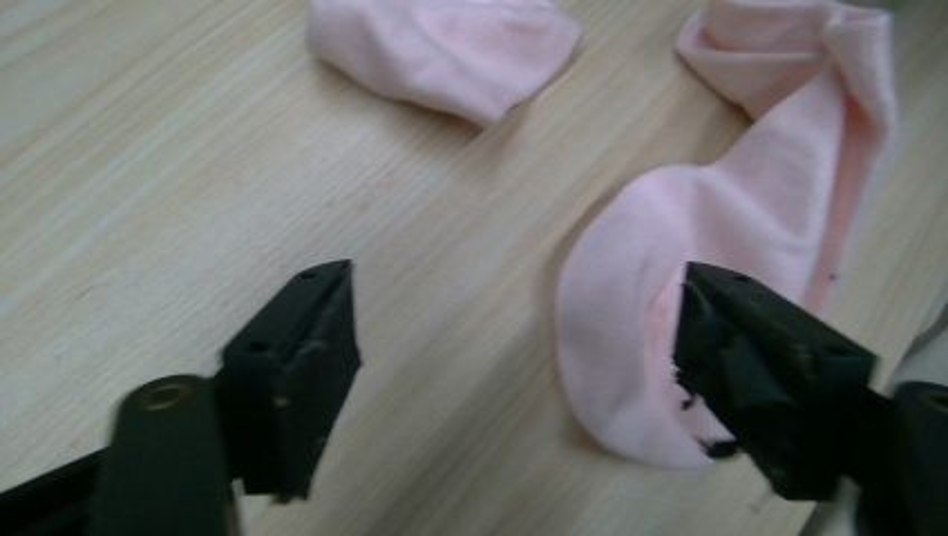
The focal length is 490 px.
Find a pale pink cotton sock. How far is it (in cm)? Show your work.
Position in the image: (754, 213)
Opposite edges: (640, 178), (837, 275)
Size in the image = √((837 − 640)² + (275 − 178)²) = 220 px
Real size ≈ 7.0 cm
Distance = focal length × real size ÷ size in the image = 490 × 7.0 ÷ 220 = 15.6 cm
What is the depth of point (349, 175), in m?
0.142
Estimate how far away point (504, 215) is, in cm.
14.4
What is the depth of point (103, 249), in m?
0.129
